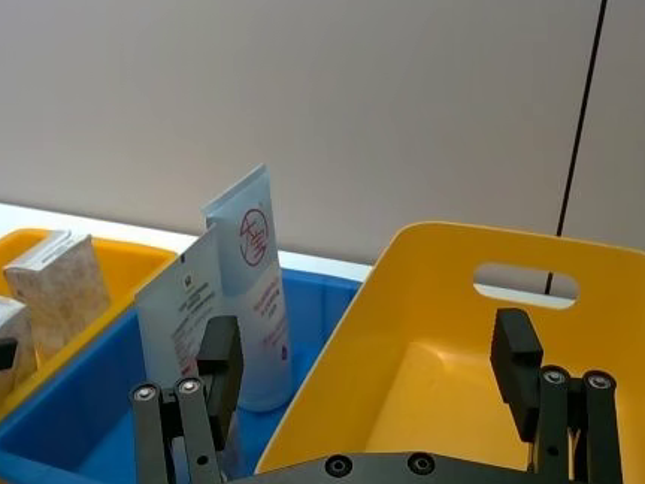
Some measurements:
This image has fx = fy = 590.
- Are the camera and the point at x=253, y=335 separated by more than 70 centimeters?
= No.
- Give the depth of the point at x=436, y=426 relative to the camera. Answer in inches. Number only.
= 16.6
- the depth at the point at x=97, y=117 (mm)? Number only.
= 675
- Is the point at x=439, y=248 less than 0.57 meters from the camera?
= Yes.
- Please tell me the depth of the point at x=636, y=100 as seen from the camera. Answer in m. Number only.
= 0.479
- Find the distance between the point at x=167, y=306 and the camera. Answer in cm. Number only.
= 28.1
